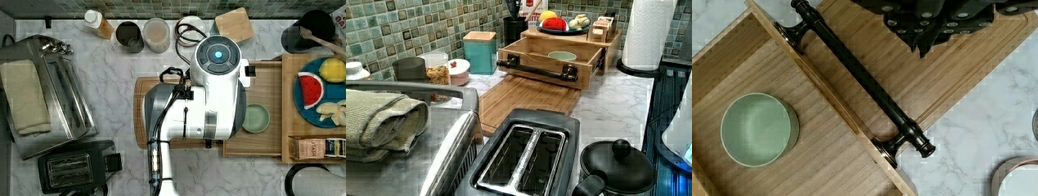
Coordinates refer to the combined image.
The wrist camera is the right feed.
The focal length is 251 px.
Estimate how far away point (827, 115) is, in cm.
42.8
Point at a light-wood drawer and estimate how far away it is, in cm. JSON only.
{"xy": [827, 155], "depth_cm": 42.4}
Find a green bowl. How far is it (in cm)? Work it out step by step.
Pixel: (755, 129)
Edges: (760, 93), (760, 166)
Size in the image = 166 - 93 = 73 px
Physical size ≈ 11.3 cm
Depth = focal length · physical size / size in the image = 251 · 11.3 / 73 = 38.9 cm
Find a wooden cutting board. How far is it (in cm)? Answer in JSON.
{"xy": [944, 77], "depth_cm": 43.7}
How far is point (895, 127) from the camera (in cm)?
43.4
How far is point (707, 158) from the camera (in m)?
0.44
